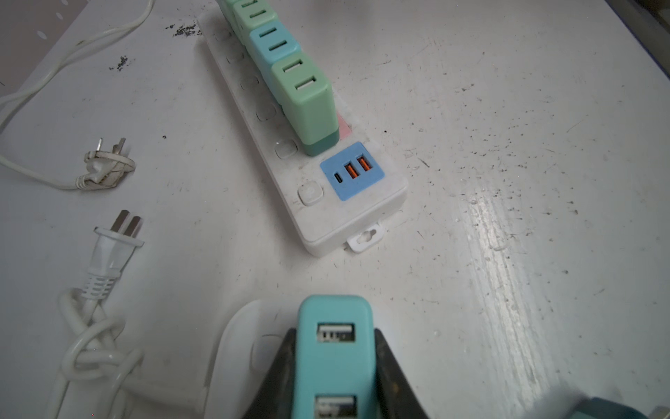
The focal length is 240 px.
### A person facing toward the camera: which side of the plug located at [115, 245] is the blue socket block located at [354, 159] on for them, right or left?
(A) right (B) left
B

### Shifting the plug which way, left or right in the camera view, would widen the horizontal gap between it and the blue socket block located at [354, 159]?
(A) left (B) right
A

